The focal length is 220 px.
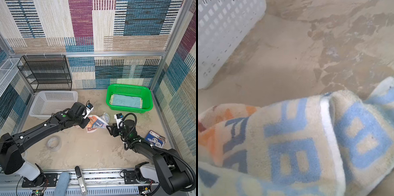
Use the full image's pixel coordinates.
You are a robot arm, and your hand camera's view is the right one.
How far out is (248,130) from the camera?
0.650 feet

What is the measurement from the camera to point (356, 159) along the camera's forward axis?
0.170m

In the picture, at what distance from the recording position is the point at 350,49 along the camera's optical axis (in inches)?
11.33

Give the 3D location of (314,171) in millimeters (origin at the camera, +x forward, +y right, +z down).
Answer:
(163, 14, 52)

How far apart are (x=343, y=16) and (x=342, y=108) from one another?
0.637 ft

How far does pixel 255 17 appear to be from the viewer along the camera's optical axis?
42.2 centimetres

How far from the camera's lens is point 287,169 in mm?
171

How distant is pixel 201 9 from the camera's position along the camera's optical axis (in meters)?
0.324

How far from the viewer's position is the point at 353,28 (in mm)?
311

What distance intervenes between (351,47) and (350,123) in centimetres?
13.7

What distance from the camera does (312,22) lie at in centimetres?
36.2

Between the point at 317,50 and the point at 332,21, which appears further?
the point at 332,21

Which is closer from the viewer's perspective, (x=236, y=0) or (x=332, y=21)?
(x=332, y=21)

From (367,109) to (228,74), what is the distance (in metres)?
0.262

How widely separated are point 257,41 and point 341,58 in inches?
6.66

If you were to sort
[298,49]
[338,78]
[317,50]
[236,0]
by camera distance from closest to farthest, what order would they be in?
[338,78] → [317,50] → [298,49] → [236,0]

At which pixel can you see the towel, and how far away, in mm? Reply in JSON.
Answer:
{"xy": [297, 159], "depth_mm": 172}

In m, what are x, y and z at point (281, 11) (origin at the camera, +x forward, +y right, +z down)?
(0.424, -0.025, -0.137)
